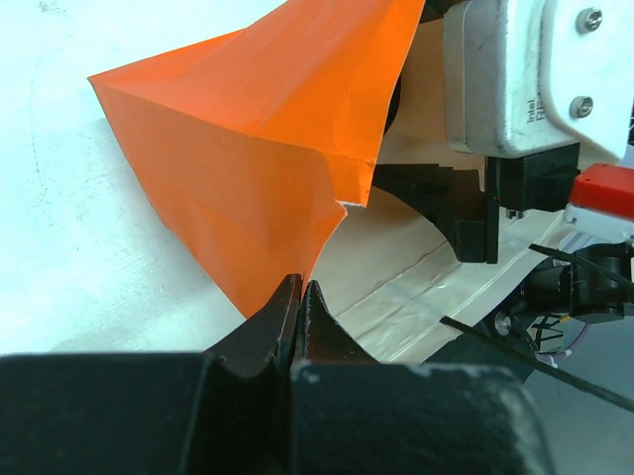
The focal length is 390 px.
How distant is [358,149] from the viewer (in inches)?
4.50

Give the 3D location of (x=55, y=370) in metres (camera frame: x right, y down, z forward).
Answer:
(-0.022, 0.011, 0.032)

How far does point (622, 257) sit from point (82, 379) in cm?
51.6

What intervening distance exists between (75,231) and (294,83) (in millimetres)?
260

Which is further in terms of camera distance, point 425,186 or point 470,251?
point 425,186

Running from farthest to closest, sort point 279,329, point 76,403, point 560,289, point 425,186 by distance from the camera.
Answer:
point 560,289, point 425,186, point 279,329, point 76,403

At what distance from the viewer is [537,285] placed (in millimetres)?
504

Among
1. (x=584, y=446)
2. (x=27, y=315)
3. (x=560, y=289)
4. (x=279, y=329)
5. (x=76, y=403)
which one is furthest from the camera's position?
(x=584, y=446)

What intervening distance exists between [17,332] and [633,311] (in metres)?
0.569

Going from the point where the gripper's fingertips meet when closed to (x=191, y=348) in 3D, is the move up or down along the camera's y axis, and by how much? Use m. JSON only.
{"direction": "down", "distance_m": 0.075}

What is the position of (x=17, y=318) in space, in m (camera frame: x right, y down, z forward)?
(-0.218, 0.056, 0.282)

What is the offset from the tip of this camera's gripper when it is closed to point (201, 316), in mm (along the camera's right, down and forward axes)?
(-95, 48, 193)

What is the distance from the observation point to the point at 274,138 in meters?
0.129

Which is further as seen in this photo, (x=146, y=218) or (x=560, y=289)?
(x=560, y=289)

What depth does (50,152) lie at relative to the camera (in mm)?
311

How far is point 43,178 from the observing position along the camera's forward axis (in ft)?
1.002

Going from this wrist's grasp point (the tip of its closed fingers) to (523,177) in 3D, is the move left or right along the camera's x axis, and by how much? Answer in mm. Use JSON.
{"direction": "right", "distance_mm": 89}

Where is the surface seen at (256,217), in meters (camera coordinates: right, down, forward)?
(-0.024, -0.010, 0.158)

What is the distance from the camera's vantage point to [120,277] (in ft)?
1.045

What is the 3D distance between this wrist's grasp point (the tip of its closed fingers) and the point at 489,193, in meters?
0.091

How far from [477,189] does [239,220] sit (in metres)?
0.122

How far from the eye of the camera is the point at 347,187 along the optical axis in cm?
11.6

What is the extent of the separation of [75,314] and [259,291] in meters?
0.202

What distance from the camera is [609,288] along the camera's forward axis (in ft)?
1.354

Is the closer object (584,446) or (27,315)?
(27,315)

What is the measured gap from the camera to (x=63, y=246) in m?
0.304

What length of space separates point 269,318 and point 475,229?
11.5 centimetres
